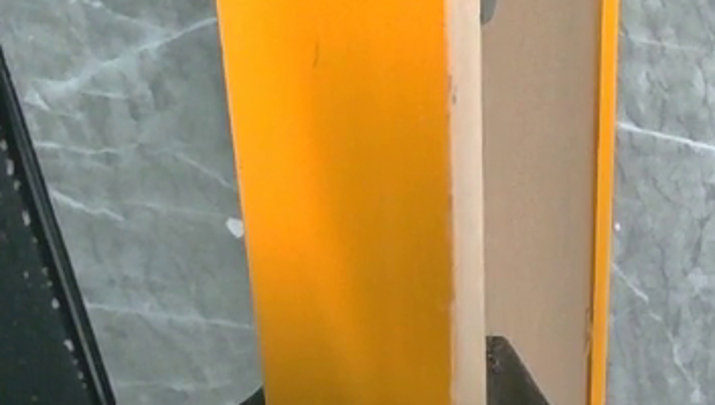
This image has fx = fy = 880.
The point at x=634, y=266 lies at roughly 43.0 cm from the camera.
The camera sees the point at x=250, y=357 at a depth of 41.7 cm.
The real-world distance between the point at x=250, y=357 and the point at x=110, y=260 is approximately 7.8 cm.
